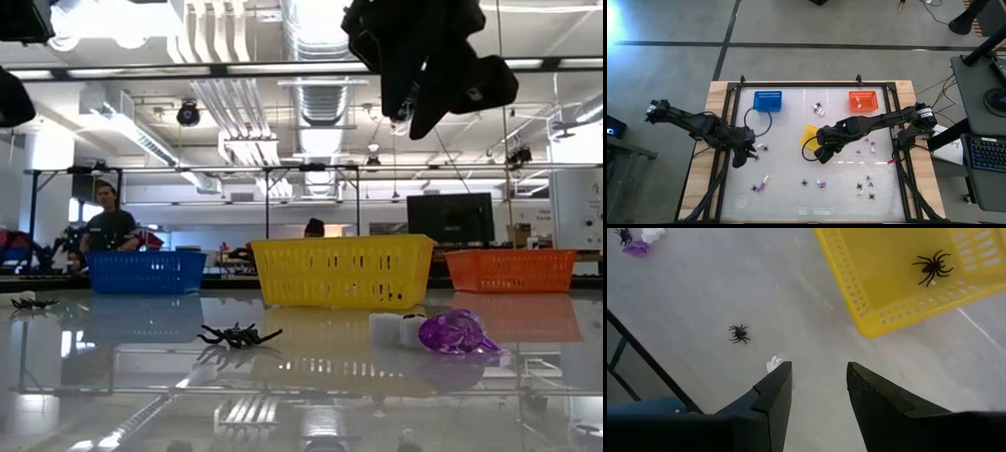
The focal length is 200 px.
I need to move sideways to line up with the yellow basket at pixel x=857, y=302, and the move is 4 cm right.
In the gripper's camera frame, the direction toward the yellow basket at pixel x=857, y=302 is up.
